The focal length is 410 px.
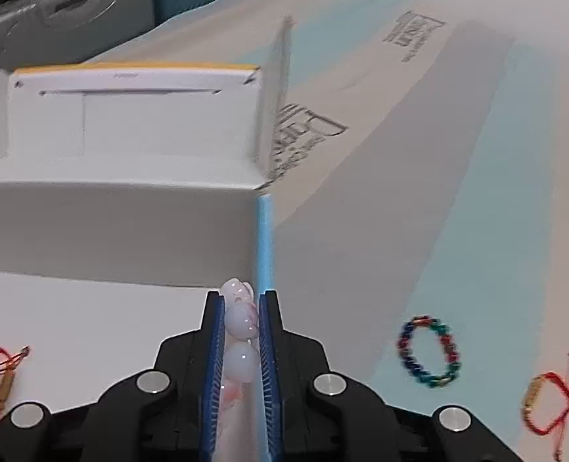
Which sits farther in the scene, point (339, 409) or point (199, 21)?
point (199, 21)

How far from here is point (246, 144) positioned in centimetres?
48.3

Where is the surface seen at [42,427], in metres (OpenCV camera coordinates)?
(-0.044, 0.038, 0.060)

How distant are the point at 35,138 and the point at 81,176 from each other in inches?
10.81

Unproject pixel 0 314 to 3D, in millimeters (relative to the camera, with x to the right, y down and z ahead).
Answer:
(-258, 82, 301)

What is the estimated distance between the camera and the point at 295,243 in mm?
401

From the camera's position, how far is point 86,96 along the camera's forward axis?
44.4 centimetres

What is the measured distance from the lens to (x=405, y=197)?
470 millimetres

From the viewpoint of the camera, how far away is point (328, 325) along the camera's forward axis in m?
0.340

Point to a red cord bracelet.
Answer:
(547, 401)

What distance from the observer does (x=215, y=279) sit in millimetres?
343

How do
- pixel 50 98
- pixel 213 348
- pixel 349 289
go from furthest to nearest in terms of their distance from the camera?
pixel 50 98 > pixel 349 289 > pixel 213 348

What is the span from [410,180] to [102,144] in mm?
392

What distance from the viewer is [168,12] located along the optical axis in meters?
0.892

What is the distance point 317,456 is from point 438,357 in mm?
296

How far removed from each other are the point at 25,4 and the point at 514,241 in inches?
35.87

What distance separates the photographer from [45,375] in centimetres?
27.4

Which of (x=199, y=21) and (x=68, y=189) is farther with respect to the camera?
(x=199, y=21)

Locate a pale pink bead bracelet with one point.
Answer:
(243, 336)

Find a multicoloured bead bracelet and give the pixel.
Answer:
(428,351)

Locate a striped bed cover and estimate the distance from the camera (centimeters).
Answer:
(529, 205), 48.6 centimeters
